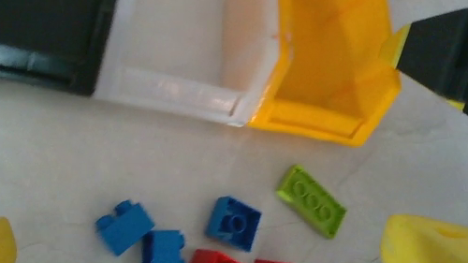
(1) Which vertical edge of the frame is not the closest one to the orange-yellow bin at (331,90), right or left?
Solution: left
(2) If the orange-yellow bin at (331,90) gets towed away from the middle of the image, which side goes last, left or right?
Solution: left
